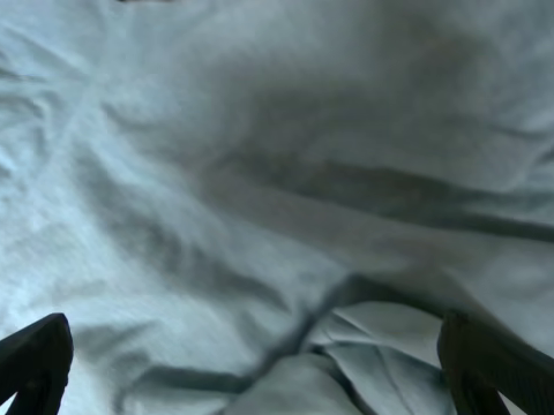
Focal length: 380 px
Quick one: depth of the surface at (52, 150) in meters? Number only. 0.175
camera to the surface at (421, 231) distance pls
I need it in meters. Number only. 0.163
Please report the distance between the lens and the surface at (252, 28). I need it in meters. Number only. 0.171
